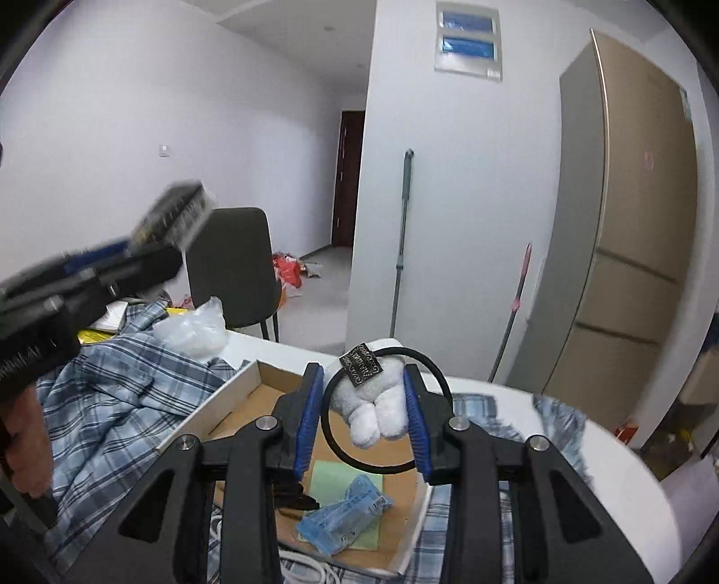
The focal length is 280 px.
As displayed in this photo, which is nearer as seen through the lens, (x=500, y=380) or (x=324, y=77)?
(x=500, y=380)

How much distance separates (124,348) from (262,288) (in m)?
0.863

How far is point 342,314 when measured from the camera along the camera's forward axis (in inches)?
89.26

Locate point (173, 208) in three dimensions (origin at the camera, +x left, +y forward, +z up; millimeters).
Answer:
(87, 104, 43)

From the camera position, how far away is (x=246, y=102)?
5.798 feet

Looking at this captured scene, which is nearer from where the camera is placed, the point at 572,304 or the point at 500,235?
the point at 572,304

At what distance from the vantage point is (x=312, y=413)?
0.090m

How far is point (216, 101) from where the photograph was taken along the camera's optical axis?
1477mm

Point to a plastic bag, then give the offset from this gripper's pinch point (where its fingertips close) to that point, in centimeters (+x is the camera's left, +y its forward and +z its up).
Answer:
[193, 335], offset (25.8, 24.6, -1.9)

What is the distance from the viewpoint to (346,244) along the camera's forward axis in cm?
418.0

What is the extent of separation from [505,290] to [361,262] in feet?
2.404

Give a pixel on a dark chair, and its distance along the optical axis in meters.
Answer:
[234, 270], 1.006 meters

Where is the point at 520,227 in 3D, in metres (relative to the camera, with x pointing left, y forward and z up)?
(-0.742, 1.074, 0.329)

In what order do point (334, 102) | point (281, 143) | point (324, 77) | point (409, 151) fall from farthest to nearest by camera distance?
point (334, 102)
point (324, 77)
point (281, 143)
point (409, 151)

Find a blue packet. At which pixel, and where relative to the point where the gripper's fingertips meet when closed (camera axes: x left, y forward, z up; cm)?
(344,515), offset (1.2, 3.8, -13.1)

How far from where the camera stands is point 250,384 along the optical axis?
328mm

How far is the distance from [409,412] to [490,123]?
1.330 m

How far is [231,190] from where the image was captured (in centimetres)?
200.2

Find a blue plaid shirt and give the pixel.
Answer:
[122, 404]

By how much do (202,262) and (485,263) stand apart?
1222mm

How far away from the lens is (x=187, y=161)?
1.466 metres

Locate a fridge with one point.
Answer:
(629, 234)

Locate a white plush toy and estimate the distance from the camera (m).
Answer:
[373,404], 0.107 m
